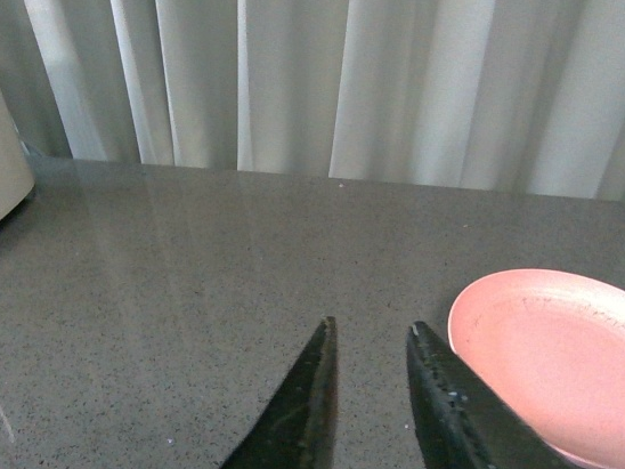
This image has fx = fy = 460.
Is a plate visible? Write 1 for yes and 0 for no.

1

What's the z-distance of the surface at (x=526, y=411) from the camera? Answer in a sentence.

In camera coordinates, the surface at (x=526, y=411) has a depth of 353 millimeters.

